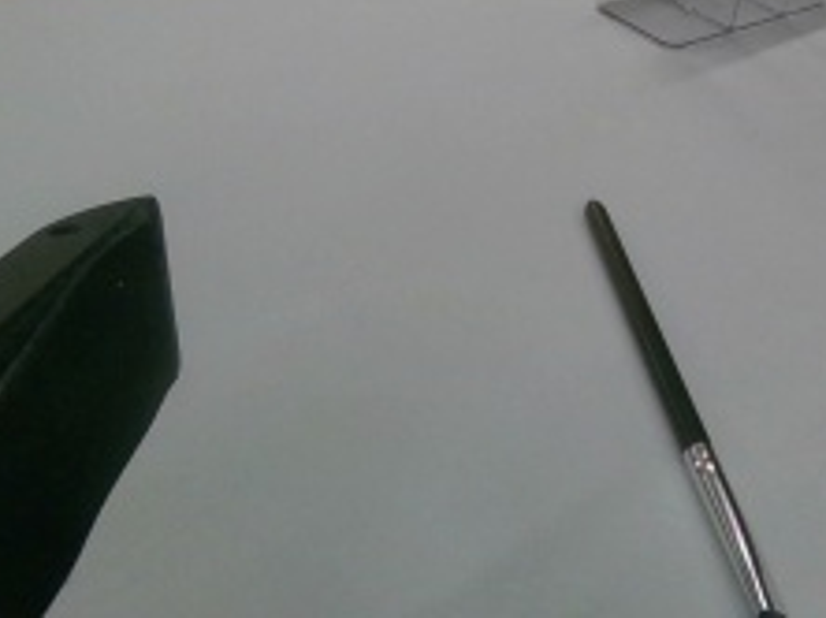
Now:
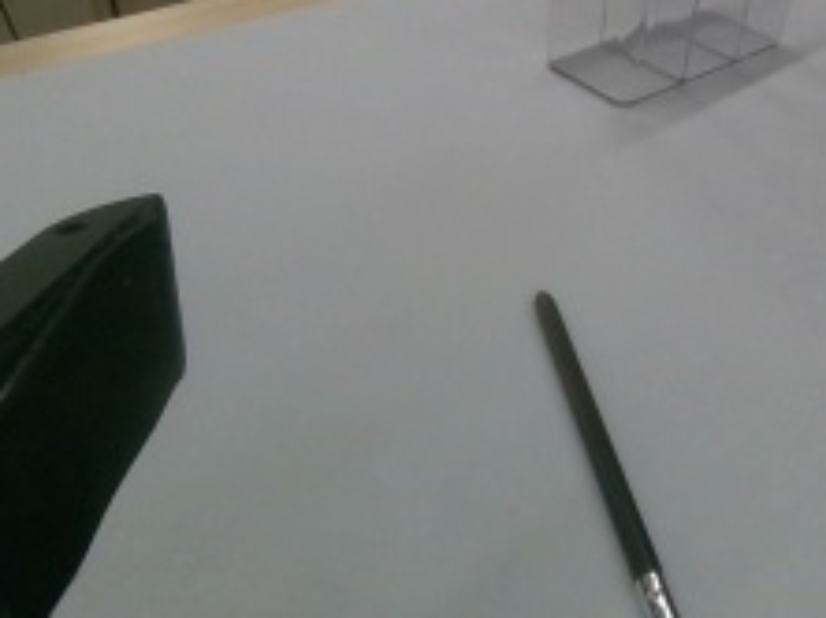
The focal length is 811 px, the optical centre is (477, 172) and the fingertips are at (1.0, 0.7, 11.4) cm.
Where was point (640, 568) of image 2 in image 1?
[689, 439]
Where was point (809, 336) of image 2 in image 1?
out of view
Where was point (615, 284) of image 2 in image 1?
[665, 203]
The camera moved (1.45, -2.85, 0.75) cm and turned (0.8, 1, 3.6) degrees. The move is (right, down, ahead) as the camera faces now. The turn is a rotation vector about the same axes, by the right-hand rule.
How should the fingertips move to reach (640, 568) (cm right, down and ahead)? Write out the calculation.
Same point in image 1: (689, 439)
Lens distortion: small
Without the rotation = (689, 439) rotated by (-0.8, -1, -3.6) degrees = (692, 437)
Disparity in y = 437 − 568 = -131 px
Pixels from centre = 437 − 172 = 265 px
Depth = (focal length × move down − pixels from centre × move ahead) / disparity = (811 × (-2.85) − 265 × 0.75) / (-131) = (-2311.35 − 198.75) / (-131) = -2510.1 / (-131) = 19.2 cm
Right of the camera = (x − centre x) × depth / focal length = (640 − 477) × 19.2 / 811 = 3.9 cm
Down from the camera = (y − centre y) × depth / focal length = (568 − 172) × 19.2 / 811 = 9.4 cm
Offset = (right, down, depth) − fingertips = (3.9, 9.4, 19.2) − (1.0, 0.7, 11.4) = (2.9, 8.7, 7.8) cm
Between the fingers? no
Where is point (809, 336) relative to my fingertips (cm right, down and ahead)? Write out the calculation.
Same point in image 1: out of view, so can't triangulate
Estimated depth ≈ 26.2 cm
Right of the camera = (x − centre x) × depth / focal length = (809 − 477) × 26.2 / 811 = 10.7 cm
Down from the camera = (y − centre y) × depth / focal length = (336 − 172) × 26.2 / 811 = 5.3 cm
Offset = (right, down, depth) − fingertips = (10.7, 5.3, 26.2) − (1.0, 0.7, 11.4) = (9.7, 4.6, 14.8) cm
Between the fingers? no
